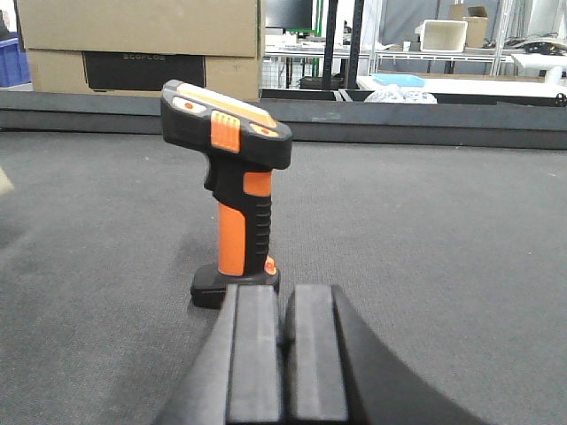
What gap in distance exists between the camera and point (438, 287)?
0.423 m

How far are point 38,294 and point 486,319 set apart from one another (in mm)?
391

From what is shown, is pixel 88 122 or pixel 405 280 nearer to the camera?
pixel 405 280

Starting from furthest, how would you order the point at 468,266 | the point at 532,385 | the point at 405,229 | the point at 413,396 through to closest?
the point at 405,229 → the point at 468,266 → the point at 532,385 → the point at 413,396

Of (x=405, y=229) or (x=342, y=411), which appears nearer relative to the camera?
(x=342, y=411)

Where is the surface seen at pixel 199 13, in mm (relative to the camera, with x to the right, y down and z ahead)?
(-170, -364, 873)

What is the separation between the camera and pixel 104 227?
0.520m

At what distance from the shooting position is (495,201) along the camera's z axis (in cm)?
63.1

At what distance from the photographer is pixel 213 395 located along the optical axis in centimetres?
7.8

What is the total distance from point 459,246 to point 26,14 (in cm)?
89.2

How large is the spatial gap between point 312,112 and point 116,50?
414 millimetres

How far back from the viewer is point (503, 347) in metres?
0.347

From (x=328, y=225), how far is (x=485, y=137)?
1.723 feet

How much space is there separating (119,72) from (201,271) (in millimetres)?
669

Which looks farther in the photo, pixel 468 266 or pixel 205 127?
pixel 468 266

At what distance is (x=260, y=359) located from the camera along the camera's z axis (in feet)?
0.294

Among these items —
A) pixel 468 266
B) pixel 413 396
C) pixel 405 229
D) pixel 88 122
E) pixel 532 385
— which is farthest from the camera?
pixel 88 122

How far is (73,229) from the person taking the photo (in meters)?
0.513

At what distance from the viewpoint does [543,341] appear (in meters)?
0.355

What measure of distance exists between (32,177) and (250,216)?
47.8 centimetres

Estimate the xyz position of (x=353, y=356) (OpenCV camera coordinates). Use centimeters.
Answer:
(1.3, 3.1, 8.7)

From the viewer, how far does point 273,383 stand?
8.4 centimetres

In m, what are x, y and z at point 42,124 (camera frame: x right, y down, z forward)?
(-0.509, -0.155, 0.928)
